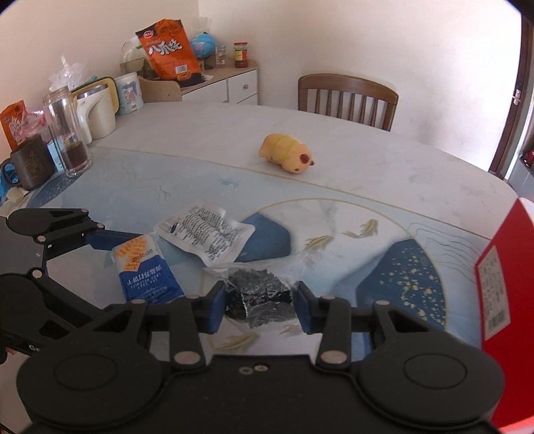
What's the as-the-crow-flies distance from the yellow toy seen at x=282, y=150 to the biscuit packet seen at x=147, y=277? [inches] 9.6 inches
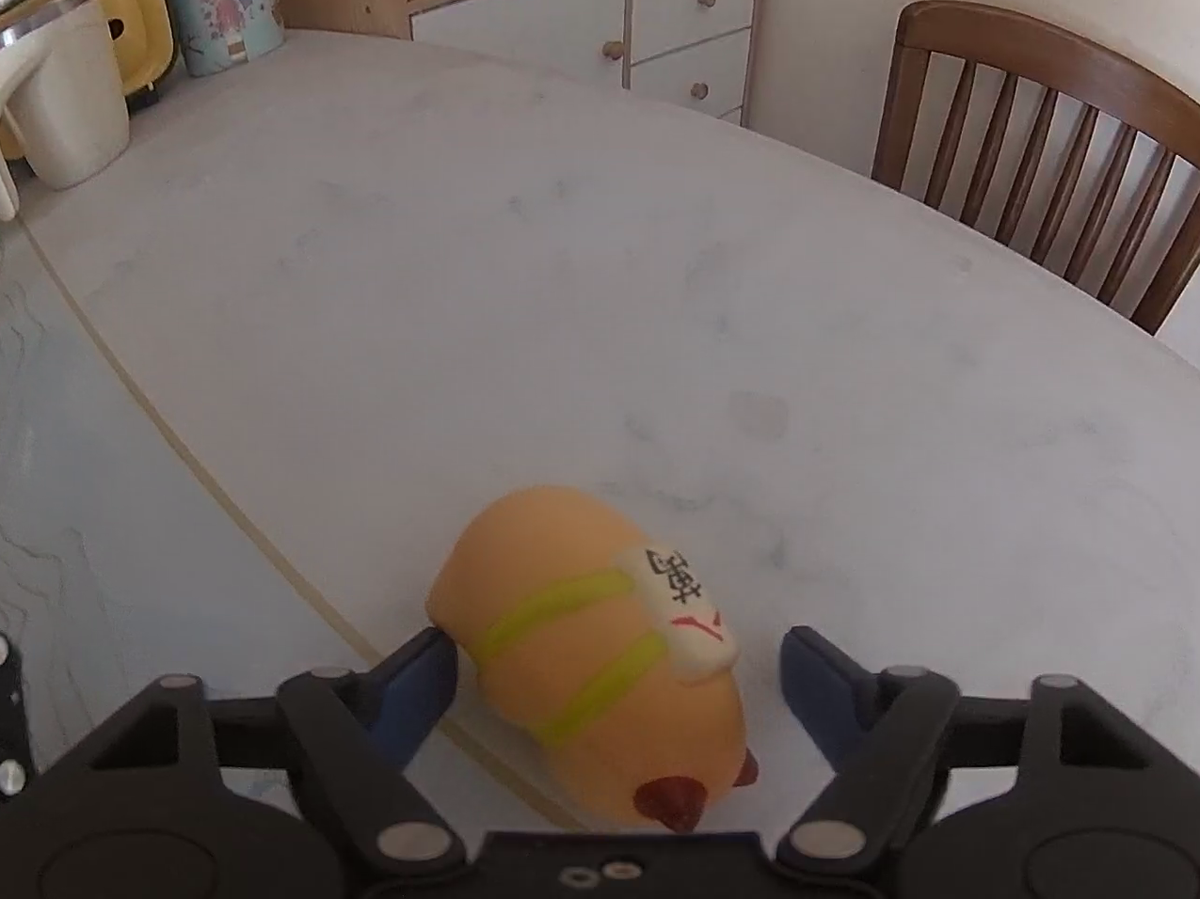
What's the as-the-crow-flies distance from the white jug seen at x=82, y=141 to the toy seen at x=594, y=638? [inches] 19.1 inches
